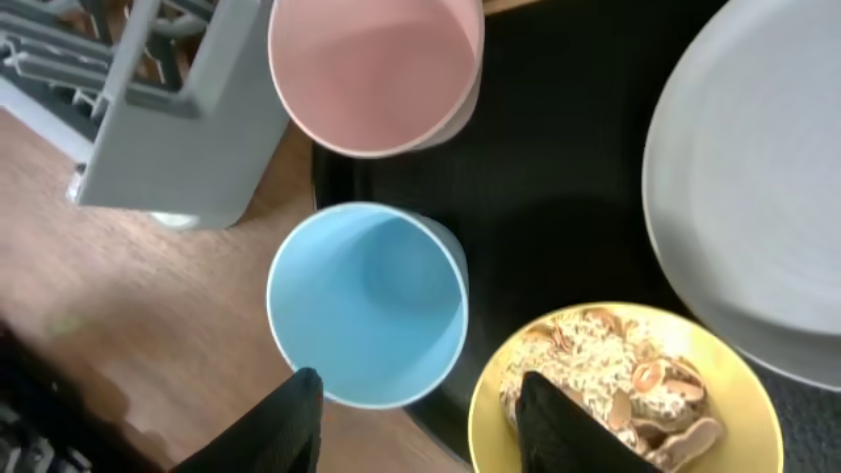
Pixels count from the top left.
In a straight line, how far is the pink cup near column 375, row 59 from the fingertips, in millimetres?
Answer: about 168 mm
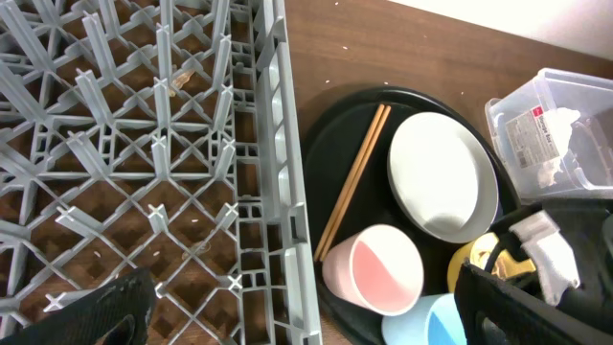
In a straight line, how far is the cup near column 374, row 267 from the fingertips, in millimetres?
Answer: about 232 mm
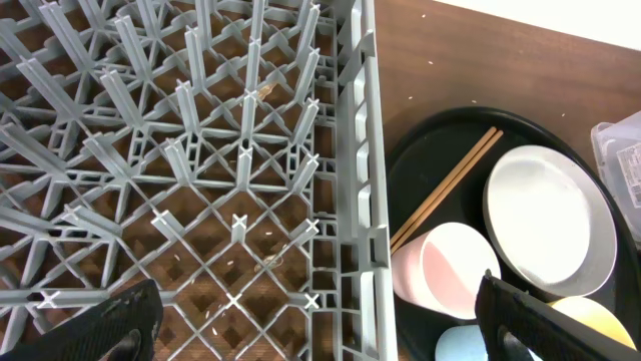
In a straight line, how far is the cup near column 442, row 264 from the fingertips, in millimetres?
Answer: about 228 mm
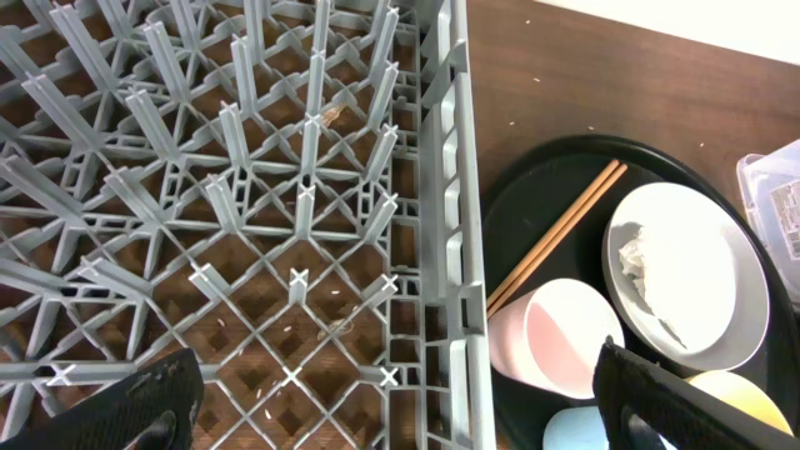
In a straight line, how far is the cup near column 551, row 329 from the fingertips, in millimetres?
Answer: about 236 mm
